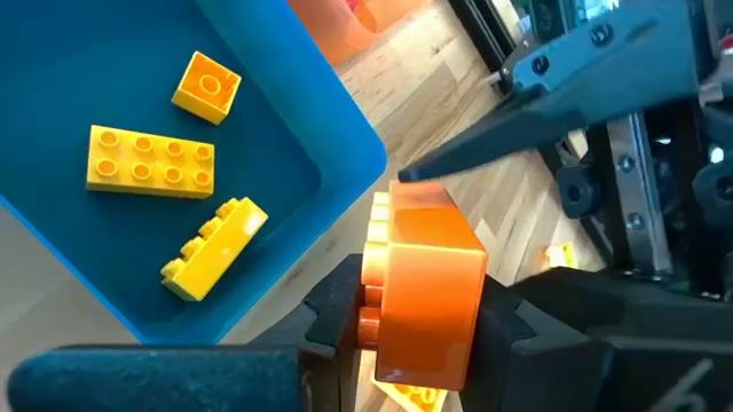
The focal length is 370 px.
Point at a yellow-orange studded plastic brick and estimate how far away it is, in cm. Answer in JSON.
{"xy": [143, 164], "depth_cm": 20.5}
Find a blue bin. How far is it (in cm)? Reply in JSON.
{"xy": [97, 53], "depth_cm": 22.3}
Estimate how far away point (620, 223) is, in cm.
13.4
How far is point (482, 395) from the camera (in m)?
0.071
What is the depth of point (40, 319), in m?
0.185
